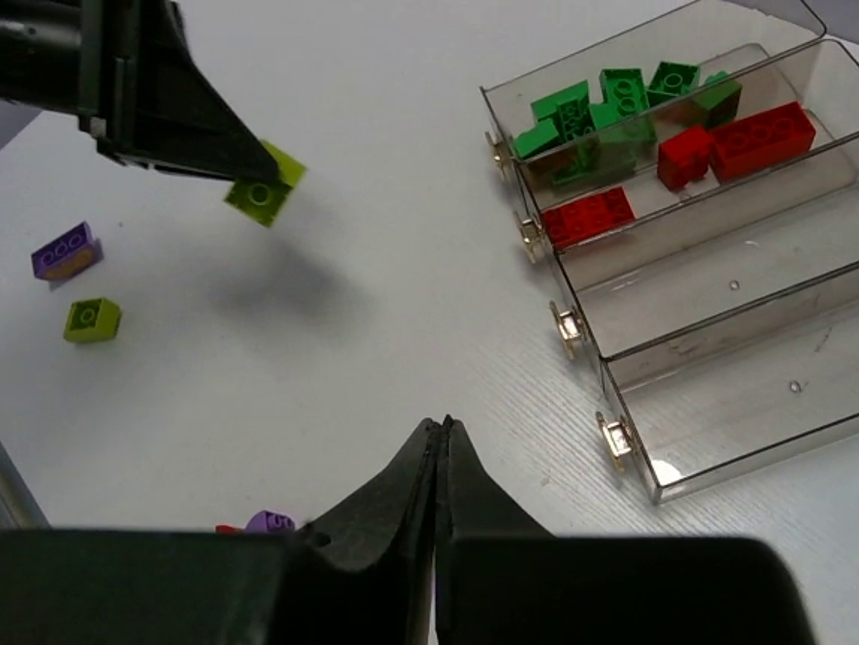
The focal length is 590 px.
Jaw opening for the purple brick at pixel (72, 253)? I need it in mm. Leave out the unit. 40
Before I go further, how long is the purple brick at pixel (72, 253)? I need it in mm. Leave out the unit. 66
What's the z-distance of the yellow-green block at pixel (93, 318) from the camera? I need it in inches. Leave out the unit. 20.3
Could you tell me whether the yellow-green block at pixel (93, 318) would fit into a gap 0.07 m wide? yes
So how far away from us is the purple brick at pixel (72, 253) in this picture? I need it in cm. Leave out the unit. 55.0
